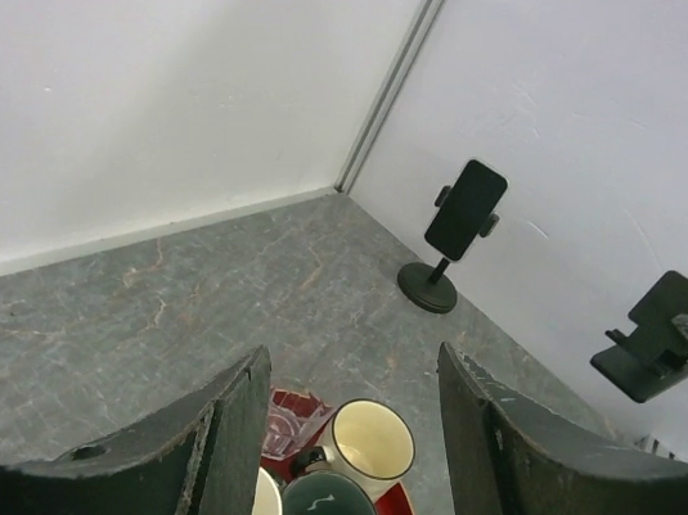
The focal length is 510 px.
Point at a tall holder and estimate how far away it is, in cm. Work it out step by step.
Pixel: (464, 216)
Edges: (418, 304), (488, 168)
Size in pixels = √((488 − 418)² + (304 − 168)²) = 153 px
Physical size ≈ 24.5 cm
Distance = focal length × physical size ÷ size in pixels = 510 × 24.5 ÷ 153 = 81.7 cm
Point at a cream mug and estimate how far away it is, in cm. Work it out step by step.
Pixel: (365, 443)
Edges: (326, 428), (391, 486)
Size in pixels = √((391 − 326)² + (486 − 428)²) = 87 px
Physical size ≈ 8.0 cm
Distance = focal length × physical size ÷ size in pixels = 510 × 8.0 ÷ 87 = 46.9 cm
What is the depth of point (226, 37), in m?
0.602
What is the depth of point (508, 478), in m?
0.078
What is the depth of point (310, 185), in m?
0.970
